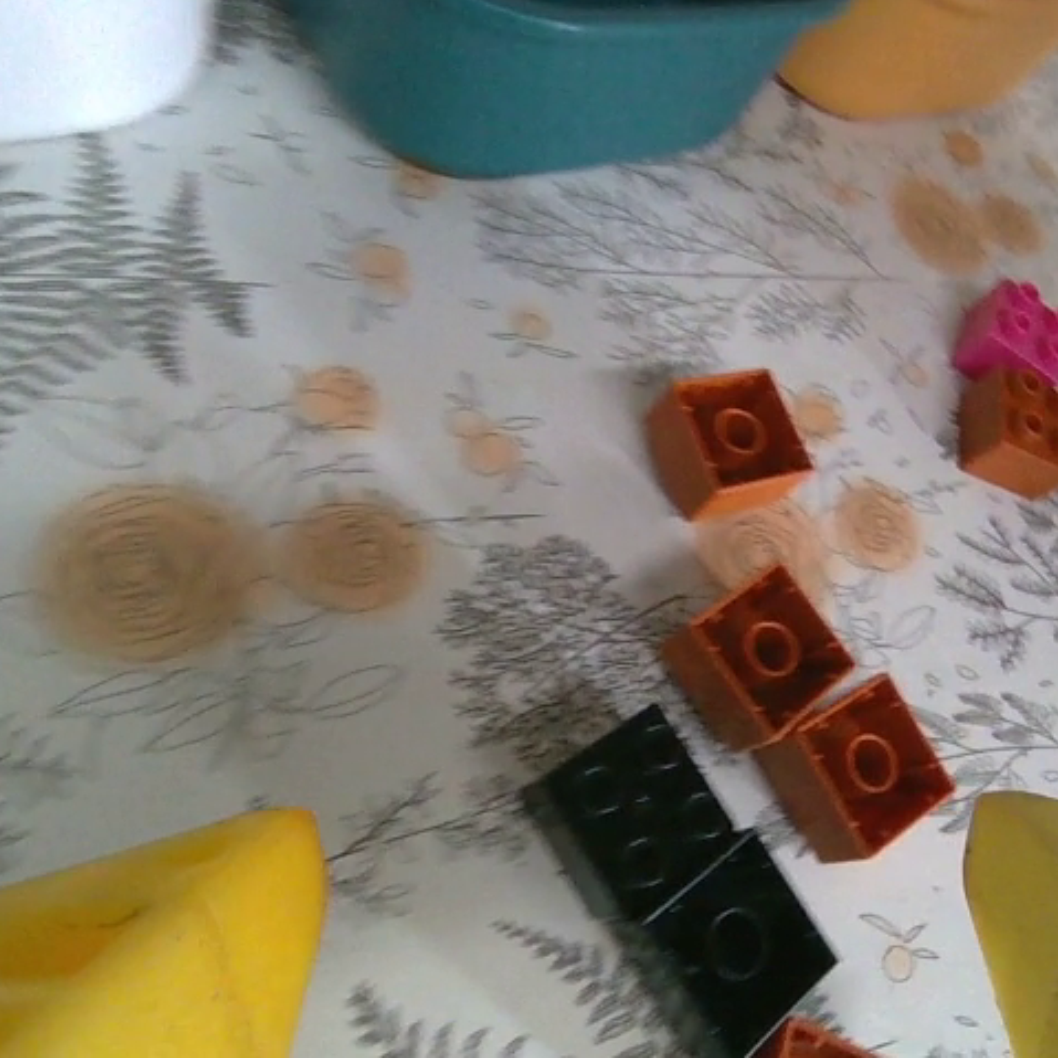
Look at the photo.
If the orange-red lego located at 756,661 tows the pink lego located at 1010,330 behind it, which way is the pair heading in the image, left or right?

left

Ignoring the half of the frame that the pink lego located at 1010,330 is missing from, which half remains to look at, right or left?

right

Mirror this picture across its horizontal midline: is the orange-red lego located at 756,661 now right or left of centre?

right

